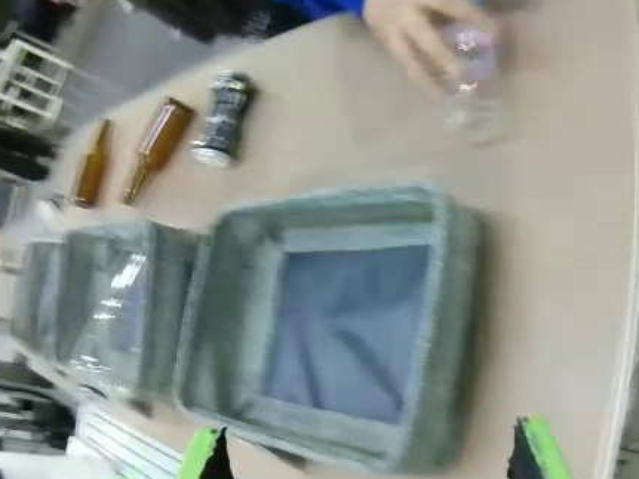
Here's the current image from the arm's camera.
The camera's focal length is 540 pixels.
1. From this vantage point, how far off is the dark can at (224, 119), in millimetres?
Approximately 719 mm.
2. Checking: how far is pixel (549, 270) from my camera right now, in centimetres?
Approximately 39.7 cm.
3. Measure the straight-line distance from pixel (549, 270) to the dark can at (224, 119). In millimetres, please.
Approximately 488 mm.
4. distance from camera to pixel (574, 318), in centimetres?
Approximately 37.1 cm.
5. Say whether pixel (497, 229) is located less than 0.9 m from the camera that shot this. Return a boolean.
True
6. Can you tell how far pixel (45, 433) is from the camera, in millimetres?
Approximately 2543 mm.
